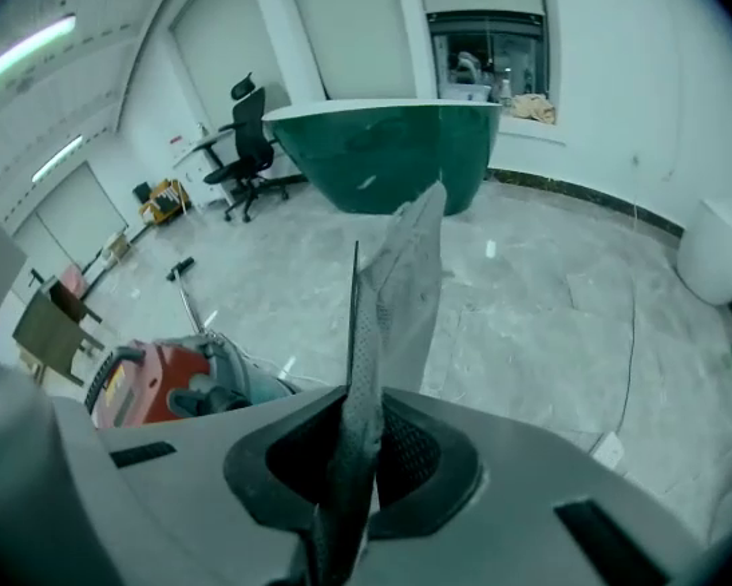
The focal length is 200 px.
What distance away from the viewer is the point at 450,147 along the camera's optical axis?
2.198ft

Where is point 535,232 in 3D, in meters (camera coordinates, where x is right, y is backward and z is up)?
(0.813, -0.793, 0.285)

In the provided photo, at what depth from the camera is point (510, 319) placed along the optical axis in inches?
22.45

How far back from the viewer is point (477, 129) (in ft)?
1.969

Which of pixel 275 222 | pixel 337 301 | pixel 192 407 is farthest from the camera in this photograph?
pixel 275 222

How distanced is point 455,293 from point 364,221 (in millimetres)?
655

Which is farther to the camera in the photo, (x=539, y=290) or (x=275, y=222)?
(x=275, y=222)

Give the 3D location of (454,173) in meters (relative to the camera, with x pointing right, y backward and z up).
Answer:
(0.387, -0.767, 0.515)

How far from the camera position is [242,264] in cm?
107.2

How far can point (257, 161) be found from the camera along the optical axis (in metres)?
1.420

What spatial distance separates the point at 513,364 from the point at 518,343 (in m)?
0.073

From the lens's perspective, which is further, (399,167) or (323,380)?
(399,167)

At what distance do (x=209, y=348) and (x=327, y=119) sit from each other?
0.946m

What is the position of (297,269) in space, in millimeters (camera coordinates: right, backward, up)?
(-324, -926, 111)

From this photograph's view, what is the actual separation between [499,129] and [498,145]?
0.103m

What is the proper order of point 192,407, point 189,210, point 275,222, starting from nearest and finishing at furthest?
point 192,407, point 275,222, point 189,210

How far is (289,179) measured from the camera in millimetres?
1868

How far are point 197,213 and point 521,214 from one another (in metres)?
3.705

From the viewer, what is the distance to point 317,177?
40.10 inches

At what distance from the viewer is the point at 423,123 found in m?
0.613

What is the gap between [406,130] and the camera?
0.656m

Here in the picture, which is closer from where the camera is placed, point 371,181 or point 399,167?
point 399,167

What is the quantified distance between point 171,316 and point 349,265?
3.645 ft
